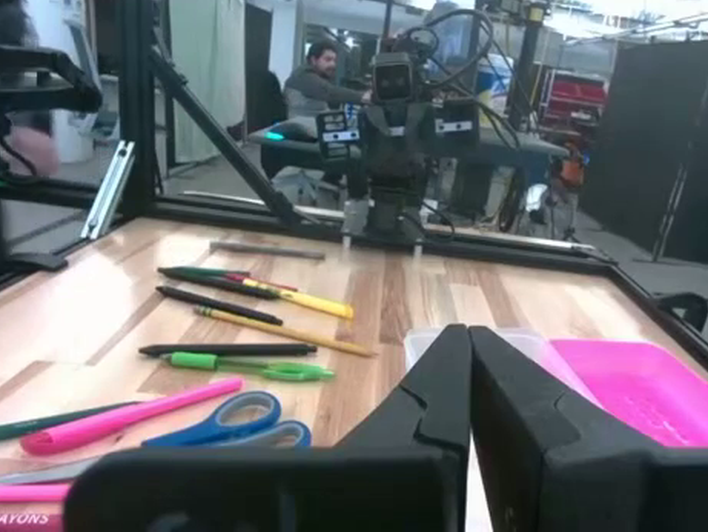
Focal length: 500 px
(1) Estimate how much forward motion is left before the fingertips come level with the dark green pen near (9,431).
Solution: 15.3 cm along the approach axis.
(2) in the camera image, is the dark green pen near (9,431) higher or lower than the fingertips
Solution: The dark green pen near (9,431) is lower in the camera image.
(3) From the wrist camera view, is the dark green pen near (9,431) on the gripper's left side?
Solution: yes
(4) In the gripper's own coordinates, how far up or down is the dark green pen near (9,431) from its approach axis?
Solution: You'd move 15.2 cm down.
